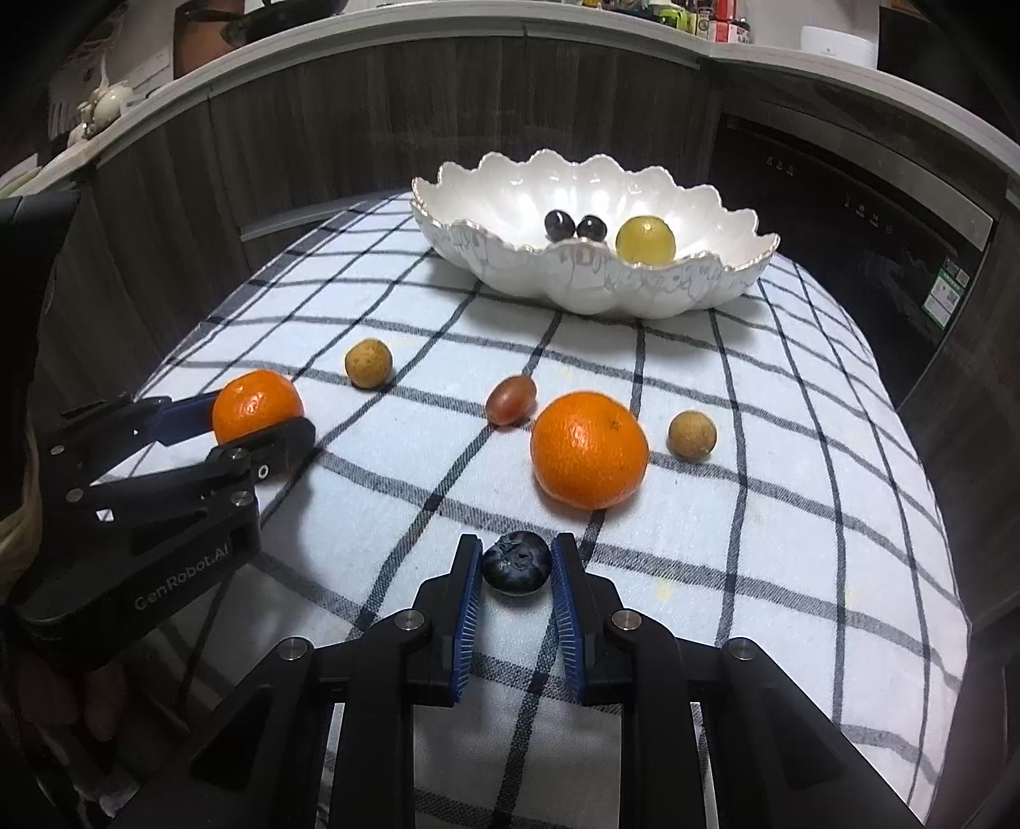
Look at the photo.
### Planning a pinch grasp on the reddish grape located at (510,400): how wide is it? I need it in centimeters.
1.9 cm

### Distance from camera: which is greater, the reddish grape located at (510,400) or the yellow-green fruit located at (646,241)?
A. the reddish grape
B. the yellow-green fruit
B

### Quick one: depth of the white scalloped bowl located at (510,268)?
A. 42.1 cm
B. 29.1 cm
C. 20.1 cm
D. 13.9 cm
C

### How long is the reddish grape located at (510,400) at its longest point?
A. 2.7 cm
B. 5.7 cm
A

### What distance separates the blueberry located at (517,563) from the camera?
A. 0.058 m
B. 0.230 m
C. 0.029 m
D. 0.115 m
D

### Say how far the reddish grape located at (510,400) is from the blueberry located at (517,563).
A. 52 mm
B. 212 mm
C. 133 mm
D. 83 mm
D

